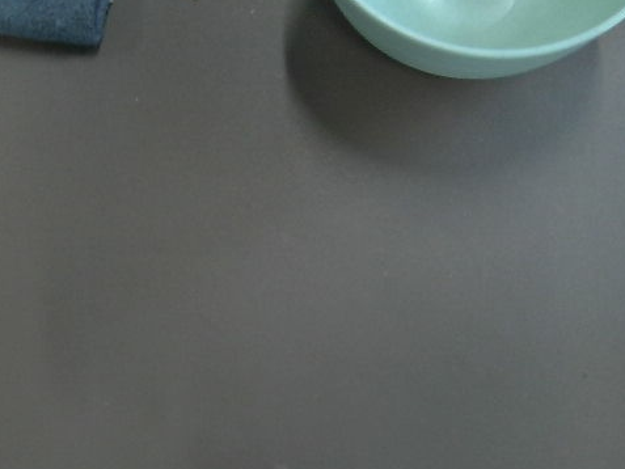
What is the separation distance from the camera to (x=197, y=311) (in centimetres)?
24.8

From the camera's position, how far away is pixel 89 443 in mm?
236

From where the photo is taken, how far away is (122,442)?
23.6cm

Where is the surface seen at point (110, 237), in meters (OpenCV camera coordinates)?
(-0.086, 0.001, 0.254)

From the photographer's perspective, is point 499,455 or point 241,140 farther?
point 241,140

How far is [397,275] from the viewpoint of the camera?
0.826ft

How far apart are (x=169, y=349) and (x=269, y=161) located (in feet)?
0.294

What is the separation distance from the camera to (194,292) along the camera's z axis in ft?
0.819

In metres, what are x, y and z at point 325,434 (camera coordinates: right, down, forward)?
(0.005, 0.079, 0.238)

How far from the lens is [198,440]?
237 mm

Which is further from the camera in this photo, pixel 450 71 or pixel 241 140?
pixel 241 140

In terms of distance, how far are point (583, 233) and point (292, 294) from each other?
0.404 ft

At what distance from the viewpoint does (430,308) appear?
24.9cm

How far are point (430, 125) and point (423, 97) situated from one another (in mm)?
13

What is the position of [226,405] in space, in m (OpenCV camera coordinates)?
(-0.035, 0.069, 0.240)

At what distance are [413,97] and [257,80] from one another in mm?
69

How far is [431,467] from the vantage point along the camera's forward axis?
23.6cm

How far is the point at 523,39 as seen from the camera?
0.856 ft

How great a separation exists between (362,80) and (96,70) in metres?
0.119

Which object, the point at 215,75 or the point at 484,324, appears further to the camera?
the point at 215,75

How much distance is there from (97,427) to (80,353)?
0.102ft
